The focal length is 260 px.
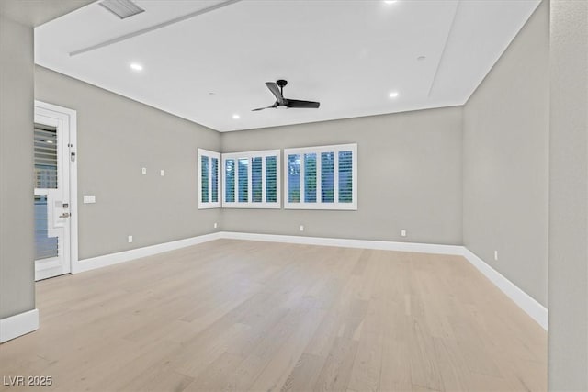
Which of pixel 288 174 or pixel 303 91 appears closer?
pixel 303 91

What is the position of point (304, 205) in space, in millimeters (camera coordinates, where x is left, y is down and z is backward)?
(-259, 225, -6344)

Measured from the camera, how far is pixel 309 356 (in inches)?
74.9

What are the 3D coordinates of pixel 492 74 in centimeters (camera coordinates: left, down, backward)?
(-272, -166, -355)

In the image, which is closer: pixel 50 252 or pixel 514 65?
pixel 514 65

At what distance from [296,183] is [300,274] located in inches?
116

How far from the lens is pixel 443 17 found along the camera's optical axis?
2639 mm

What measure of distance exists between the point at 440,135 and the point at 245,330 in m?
5.12

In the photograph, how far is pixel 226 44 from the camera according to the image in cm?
310

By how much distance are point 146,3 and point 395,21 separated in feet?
8.09

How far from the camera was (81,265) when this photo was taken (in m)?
3.97

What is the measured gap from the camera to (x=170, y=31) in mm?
2857

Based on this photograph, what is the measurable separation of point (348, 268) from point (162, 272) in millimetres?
2937

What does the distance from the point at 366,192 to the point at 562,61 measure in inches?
199

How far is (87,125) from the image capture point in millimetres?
4129

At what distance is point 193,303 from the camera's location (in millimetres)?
2846

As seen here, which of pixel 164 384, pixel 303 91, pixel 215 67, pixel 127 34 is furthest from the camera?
pixel 303 91

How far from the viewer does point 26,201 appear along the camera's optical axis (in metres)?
2.25

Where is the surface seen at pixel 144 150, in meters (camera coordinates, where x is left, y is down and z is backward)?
(2.91, -0.89, -5.04)

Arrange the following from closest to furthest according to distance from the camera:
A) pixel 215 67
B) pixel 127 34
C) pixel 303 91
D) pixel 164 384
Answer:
1. pixel 164 384
2. pixel 127 34
3. pixel 215 67
4. pixel 303 91

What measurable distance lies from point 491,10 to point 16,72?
14.2 ft

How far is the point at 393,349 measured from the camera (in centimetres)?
199

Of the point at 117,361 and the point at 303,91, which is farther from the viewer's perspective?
the point at 303,91
